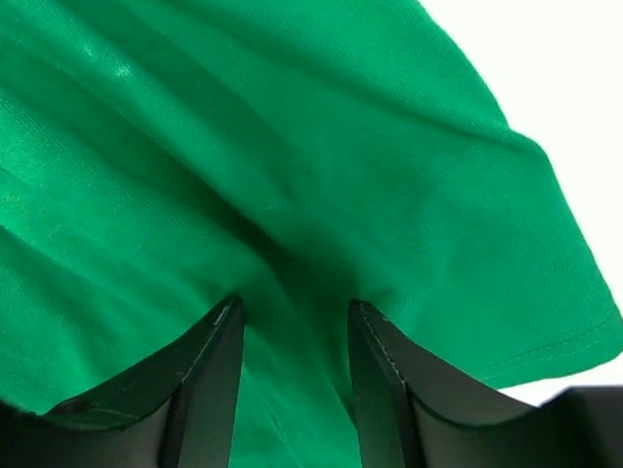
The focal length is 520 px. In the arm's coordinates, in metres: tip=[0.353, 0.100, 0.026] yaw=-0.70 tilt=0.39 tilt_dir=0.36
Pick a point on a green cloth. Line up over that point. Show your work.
Green cloth: pixel (141, 148)
Spot straight below the gripper: (288, 294)
Gap right in the image ≈ -0.036 m
Gap up in the image ≈ 0.048 m
Image right, in the arm's axes = (cos(yaw), sin(yaw)) = (cos(-0.70), sin(-0.70)) = (0.765, -0.644)
Image up, in the arm's axes = (-sin(yaw), cos(yaw)) = (0.644, 0.765)
Move = gap right × image right + gap up × image up = -0.036 × (0.765, -0.644) + 0.048 × (0.644, 0.765) = (0.003, 0.060) m
New position = tip + move = (0.353, 0.100) + (0.003, 0.060) = (0.356, 0.160) m
Length of the move = √(0.003² + 0.060²) = 0.060 m
Lined up before the move (within 0.02 m)? 0.060 ≥ 0.02, so no
